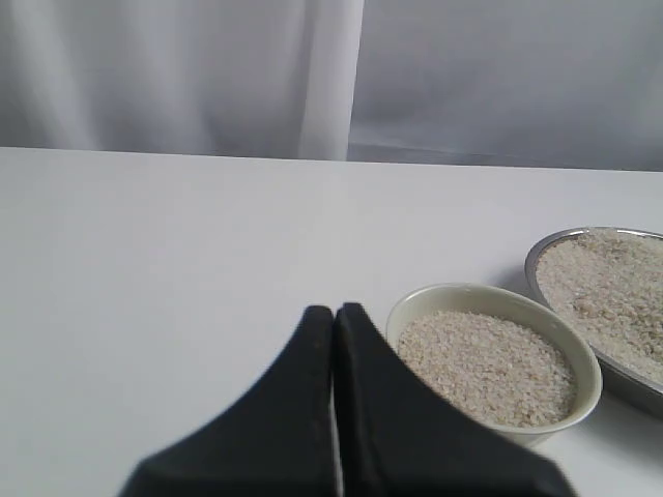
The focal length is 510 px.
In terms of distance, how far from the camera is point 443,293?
381mm

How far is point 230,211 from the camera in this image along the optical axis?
53.1 centimetres

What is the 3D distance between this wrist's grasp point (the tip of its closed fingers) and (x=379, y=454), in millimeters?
61

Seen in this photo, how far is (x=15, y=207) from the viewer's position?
0.518 m

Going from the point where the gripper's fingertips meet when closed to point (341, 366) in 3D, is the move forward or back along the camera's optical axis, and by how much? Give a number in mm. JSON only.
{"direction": "back", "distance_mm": 22}

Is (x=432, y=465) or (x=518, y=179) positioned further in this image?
(x=518, y=179)

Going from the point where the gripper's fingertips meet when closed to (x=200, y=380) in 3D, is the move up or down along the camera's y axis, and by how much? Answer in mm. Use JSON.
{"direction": "down", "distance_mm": 73}

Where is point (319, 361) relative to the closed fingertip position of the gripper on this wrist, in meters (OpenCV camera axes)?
(-0.003, -0.008, -0.030)

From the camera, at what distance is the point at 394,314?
0.356 metres

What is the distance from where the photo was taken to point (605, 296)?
420 millimetres

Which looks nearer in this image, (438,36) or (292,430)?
(292,430)

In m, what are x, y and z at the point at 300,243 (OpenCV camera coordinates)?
(-0.028, 0.018, 0.490)

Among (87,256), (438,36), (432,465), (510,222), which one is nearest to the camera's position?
(432,465)

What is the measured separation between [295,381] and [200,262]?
39.3cm

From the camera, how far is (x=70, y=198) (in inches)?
21.11

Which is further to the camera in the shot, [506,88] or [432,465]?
[506,88]

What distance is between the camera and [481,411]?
30.9 centimetres

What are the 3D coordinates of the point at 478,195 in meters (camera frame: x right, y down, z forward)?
(0.174, -0.036, 0.598)

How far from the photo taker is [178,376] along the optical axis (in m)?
0.350

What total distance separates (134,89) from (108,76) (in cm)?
3.3

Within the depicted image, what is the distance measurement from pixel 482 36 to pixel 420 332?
0.462m

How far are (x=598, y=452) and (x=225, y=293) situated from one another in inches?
11.27

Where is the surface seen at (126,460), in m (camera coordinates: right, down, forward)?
(-0.118, 0.136, 0.299)

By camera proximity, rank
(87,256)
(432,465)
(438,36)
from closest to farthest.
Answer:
1. (432,465)
2. (87,256)
3. (438,36)

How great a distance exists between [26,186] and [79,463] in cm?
35.9

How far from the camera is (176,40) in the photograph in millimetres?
623

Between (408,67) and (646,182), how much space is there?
0.338 meters
